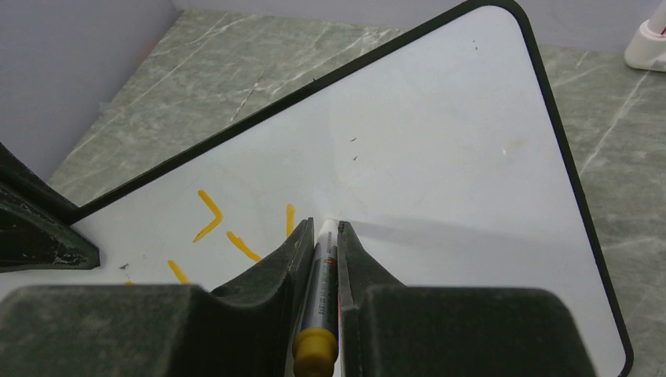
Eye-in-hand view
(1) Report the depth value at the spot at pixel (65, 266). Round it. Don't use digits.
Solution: eighteen centimetres
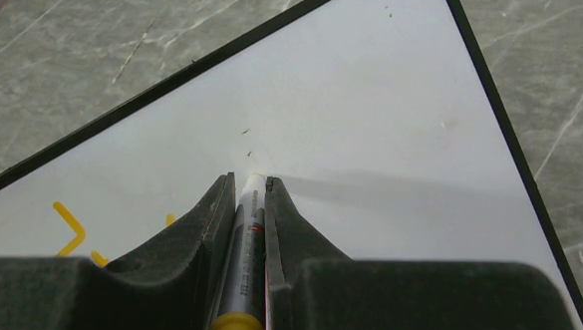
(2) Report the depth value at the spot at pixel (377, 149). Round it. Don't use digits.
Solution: nineteen centimetres
